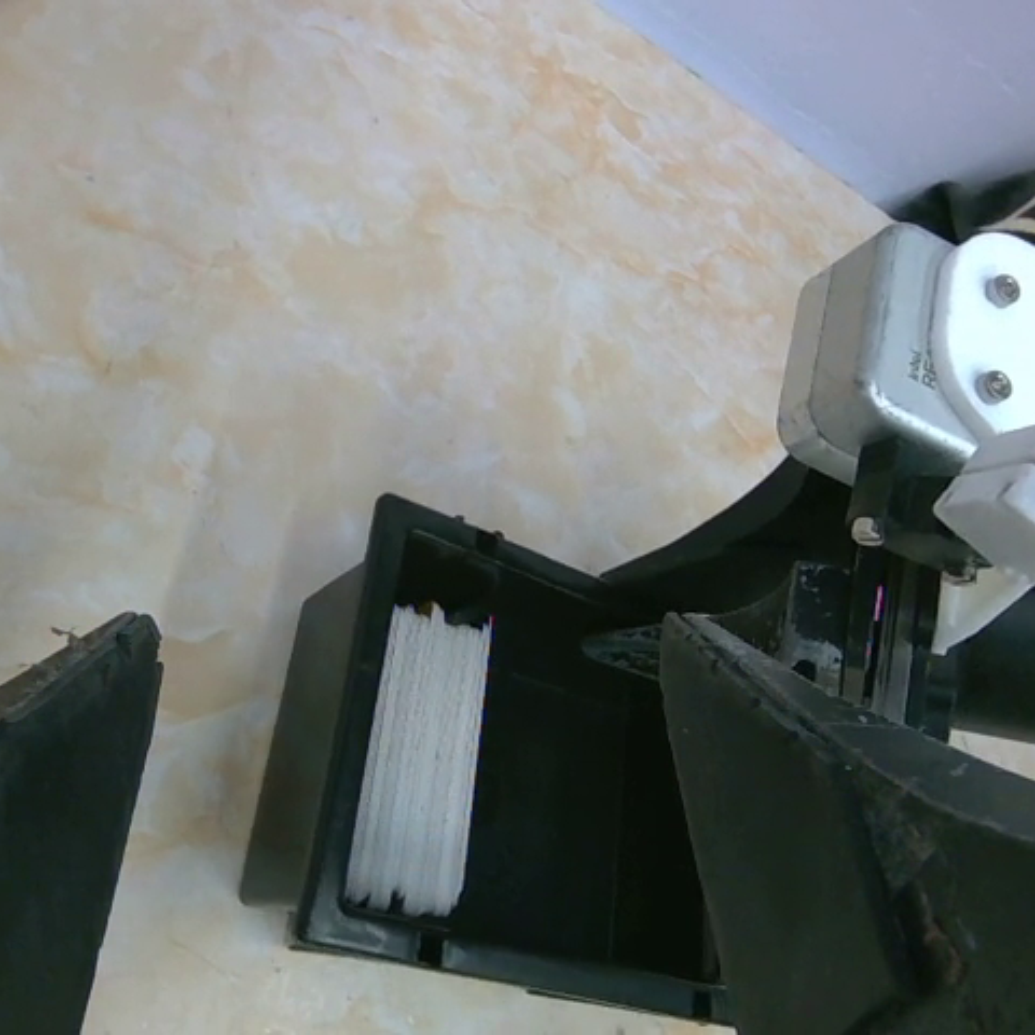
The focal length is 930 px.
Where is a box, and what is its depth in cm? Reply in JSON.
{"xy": [576, 798], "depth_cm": 32.2}
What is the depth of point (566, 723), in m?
0.327
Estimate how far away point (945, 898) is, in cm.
7.0
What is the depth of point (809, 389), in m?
0.166
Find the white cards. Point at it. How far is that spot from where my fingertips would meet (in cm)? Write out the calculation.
Where the fingertips would meet: pixel (407, 639), depth ≈ 14.9 cm
White cards: pixel (423, 757), depth ≈ 25.7 cm
Forward = object depth - fingertip depth = 25.7 - 14.9 = 10.8 cm
Right of the fingertips ≈ 0.4 cm
Down from the fingertips ≈ 4.7 cm
Straight-line distance = √(forward² + right² + down²) = √(10.8² + 0.4² + 4.7²) = 11.8 cm
